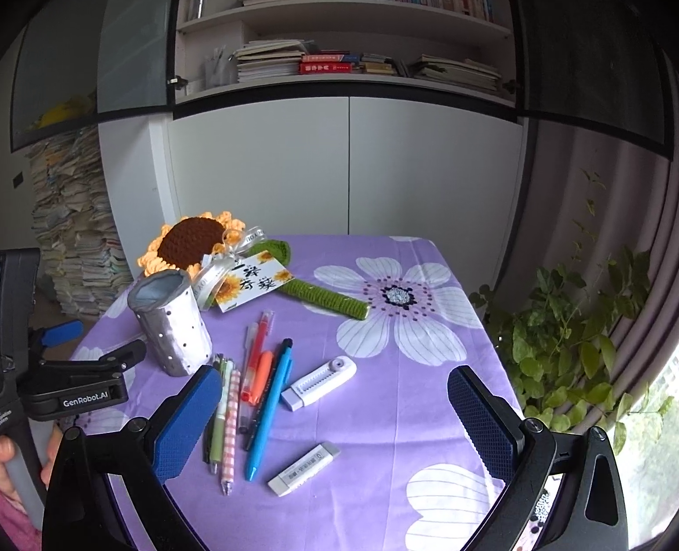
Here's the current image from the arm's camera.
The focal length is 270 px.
Operator: Depth estimate for the correction tape @ x=319, y=383, please.
Robot: approximately 23.7 cm
Operator: Can you tell how far the table @ x=425, y=409 is from the camera?
Robot: approximately 22.2 cm
Operator: Please determine how far apart the eraser @ x=304, y=468 and the pens @ x=257, y=383 are.
Robot: approximately 9.7 cm
Operator: Which object, point x=238, y=257 or point x=401, y=421, has more distance to the camera?
Robot: point x=238, y=257
Operator: What's the depth to the eraser @ x=304, y=468?
Robot: approximately 16.8 cm
